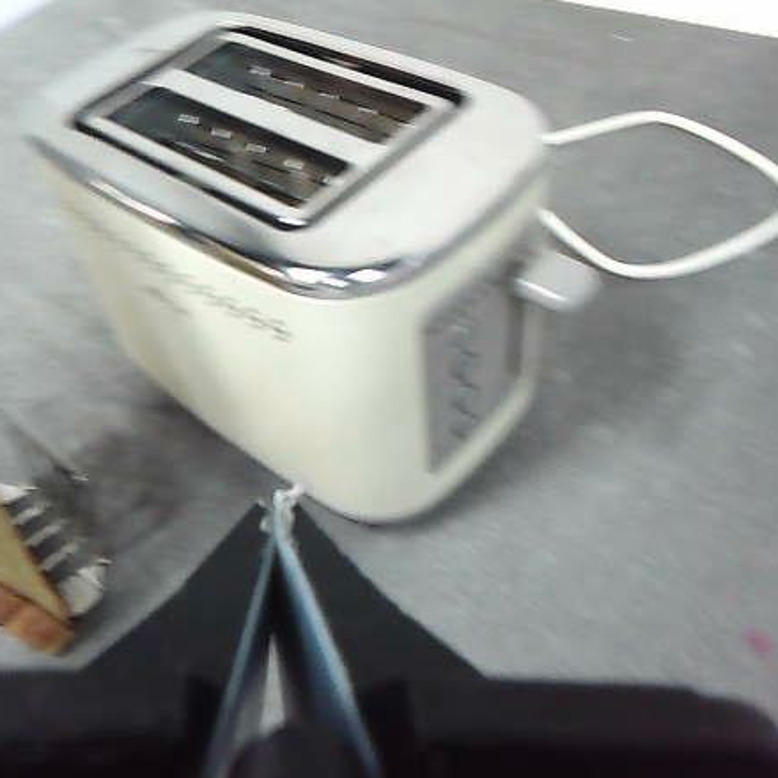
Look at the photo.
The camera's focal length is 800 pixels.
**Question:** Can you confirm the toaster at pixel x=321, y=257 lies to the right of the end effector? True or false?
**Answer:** True

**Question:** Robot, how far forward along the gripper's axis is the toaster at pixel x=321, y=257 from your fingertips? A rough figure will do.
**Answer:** The toaster at pixel x=321, y=257: 0.18 m.

